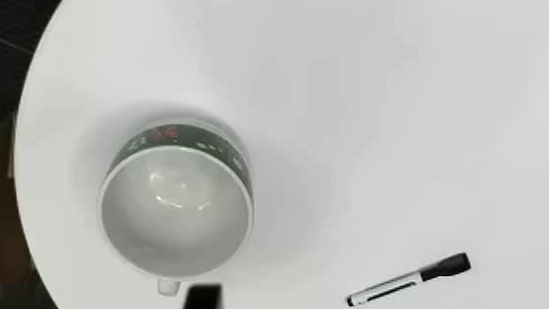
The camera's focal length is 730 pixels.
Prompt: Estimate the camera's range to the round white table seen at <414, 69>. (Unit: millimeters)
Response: Approx. 614 millimeters

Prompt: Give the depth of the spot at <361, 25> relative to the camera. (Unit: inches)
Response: Approx. 23 inches

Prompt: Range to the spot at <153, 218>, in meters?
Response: Approx. 0.63 meters

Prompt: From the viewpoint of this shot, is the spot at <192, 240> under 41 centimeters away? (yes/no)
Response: No

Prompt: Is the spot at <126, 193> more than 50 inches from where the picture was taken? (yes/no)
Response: No

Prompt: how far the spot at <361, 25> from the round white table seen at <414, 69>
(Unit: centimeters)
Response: Approx. 6 centimeters

